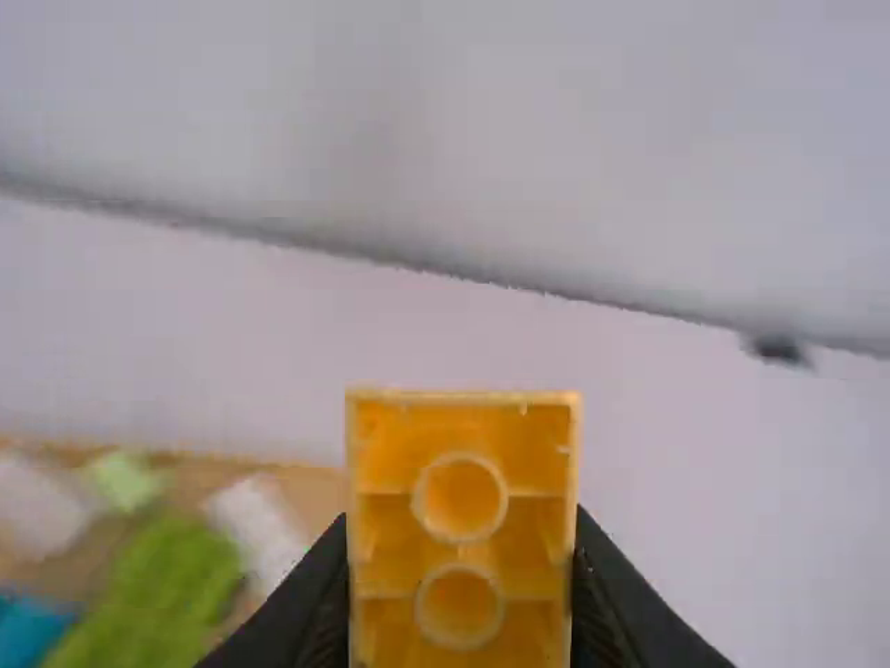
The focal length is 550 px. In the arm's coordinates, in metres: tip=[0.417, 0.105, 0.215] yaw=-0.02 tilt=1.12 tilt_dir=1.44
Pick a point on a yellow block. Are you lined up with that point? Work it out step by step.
Yellow block: pixel (459, 418)
Going straight down, the gripper lands at: (459, 536)
Error right in the picture ≈ -0.006 m
Error up in the picture ≈ 0.006 m
Picture right, in the arm's axes = (cos(yaw), sin(yaw)) = (cos(-0.02), sin(-0.02)) = (1.000, -0.020)
Picture up, in the arm's axes = (-sin(yaw), cos(yaw)) = (0.020, 1.000)
Move = error right * picture right + error up * picture up = -0.006 * (1.000, -0.020) + 0.006 * (0.020, 1.000) = (-0.006, 0.006) m
Target = tip + move = (0.417, 0.105) + (-0.006, 0.006) = (0.411, 0.111) m
Distance to move = sqrt((-0.006)^2 + 0.006^2) = 0.008 m
Lined up (within 0.02 m)? 0.008 < 0.02, so yes
